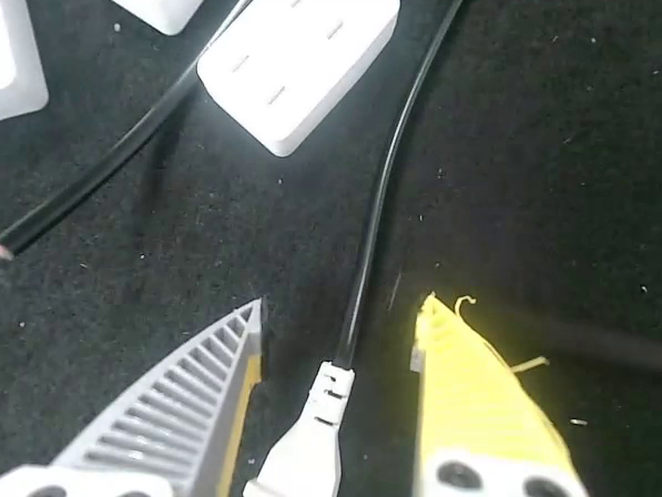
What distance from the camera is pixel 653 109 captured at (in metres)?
0.148

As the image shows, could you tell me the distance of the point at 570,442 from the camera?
141 mm

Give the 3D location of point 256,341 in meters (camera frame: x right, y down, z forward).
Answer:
(-0.017, 0.021, 0.112)

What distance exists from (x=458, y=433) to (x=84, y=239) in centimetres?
10.9

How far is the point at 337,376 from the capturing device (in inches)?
5.12

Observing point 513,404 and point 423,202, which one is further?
point 423,202

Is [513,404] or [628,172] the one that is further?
[628,172]

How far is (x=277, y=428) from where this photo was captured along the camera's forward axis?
137 mm

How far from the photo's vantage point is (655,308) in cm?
14.5

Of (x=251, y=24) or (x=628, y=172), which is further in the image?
(x=628, y=172)

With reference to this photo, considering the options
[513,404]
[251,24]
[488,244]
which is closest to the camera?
[513,404]

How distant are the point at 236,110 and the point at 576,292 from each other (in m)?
0.105

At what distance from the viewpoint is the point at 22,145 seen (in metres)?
0.139

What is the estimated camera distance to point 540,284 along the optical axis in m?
0.144

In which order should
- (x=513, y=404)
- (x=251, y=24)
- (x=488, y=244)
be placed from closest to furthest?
(x=513, y=404) → (x=251, y=24) → (x=488, y=244)

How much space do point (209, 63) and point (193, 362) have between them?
0.072 m

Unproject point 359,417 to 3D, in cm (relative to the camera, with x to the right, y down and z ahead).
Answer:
(0.8, 4.6, 13.9)

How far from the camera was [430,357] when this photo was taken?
0.104m

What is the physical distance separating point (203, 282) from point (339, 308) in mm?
39

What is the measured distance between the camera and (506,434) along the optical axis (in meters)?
0.083

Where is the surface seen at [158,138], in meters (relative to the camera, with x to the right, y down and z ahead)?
(-0.049, -0.031, 0.141)

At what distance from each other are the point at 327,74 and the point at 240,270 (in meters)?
0.057
